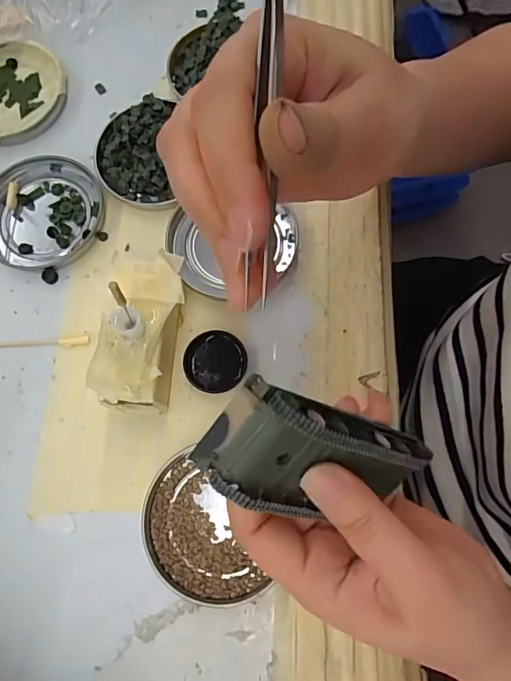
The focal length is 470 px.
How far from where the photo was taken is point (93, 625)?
24.3cm

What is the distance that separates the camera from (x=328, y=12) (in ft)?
1.143

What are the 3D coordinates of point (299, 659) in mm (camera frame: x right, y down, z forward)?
(21, 156, 230)

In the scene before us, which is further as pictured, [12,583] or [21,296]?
[21,296]

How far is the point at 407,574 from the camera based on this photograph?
6.58 inches

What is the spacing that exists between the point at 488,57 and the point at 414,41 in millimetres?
1000

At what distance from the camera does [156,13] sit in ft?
1.138

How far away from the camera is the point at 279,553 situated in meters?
0.190

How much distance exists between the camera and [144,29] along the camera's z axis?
0.349 m

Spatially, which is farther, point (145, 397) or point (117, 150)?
point (117, 150)

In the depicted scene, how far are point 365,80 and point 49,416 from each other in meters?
0.234

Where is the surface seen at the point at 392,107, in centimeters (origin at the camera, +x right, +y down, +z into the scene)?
(4.7, -8.0, 16.0)

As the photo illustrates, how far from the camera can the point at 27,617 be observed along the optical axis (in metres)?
0.247

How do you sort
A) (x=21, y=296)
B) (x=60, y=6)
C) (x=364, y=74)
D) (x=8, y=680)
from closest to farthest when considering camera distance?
(x=364, y=74)
(x=8, y=680)
(x=21, y=296)
(x=60, y=6)

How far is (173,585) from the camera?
240mm

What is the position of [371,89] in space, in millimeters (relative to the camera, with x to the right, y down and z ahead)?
(39, -85, 159)

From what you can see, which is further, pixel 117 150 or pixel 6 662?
pixel 117 150

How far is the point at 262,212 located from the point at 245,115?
0.095 ft

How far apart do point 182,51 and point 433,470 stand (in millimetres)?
346

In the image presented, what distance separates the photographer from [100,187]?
30.7 cm

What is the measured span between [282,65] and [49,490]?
23.7cm

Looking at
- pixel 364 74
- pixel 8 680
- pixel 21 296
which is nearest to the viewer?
pixel 364 74

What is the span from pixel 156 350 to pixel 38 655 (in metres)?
0.167
